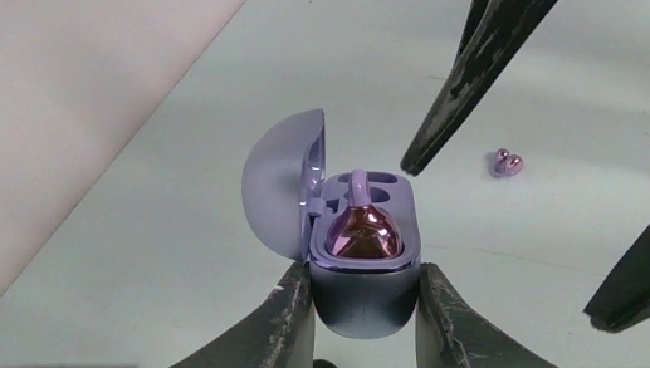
Q: Measured from the camera, is the lid located at <282, 186> farther than the spot at pixel <42, 67>?
A: no
Q: How much distance lies between the lavender charging case located at <366, 313> and the spot at pixel <501, 356>, point to point?
A: about 0.034 m
Q: How far into the scene is the lavender charging case located at <366, 313>, counting from the camera?
A: about 0.109 m
Q: So how far away from us is the spot at pixel <140, 340> in this picture?
A: about 0.480 m
Q: the camera and the spot at pixel <1, 140> less than 0.2 m apart?
A: no
